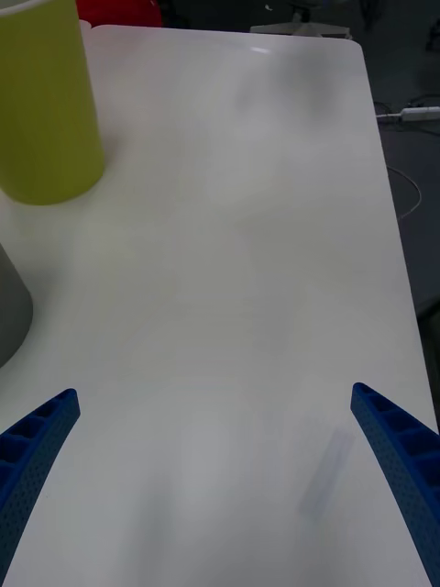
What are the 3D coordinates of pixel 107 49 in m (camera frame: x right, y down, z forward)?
(-0.232, -0.513, 0.746)

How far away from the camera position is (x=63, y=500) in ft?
1.03

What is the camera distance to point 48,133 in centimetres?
41.7

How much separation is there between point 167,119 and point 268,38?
0.35m

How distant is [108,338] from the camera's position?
1.295 ft

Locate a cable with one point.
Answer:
(407, 116)

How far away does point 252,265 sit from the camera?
1.466 feet

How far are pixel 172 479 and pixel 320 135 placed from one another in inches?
21.29

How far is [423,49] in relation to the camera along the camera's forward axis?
2.41 metres

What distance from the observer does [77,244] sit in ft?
1.53

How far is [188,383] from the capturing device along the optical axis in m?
0.37

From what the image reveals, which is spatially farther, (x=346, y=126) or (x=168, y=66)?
(x=168, y=66)

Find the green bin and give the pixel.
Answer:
(45,101)

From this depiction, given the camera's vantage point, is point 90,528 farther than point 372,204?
No

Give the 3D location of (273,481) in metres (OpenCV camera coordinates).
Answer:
(0.049, 0.167, 0.320)

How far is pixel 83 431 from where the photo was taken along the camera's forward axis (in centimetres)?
34.3

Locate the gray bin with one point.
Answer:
(12, 313)

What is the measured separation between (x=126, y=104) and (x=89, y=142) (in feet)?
0.70

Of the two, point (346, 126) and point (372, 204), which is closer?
point (372, 204)

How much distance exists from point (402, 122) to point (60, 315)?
7.437 feet
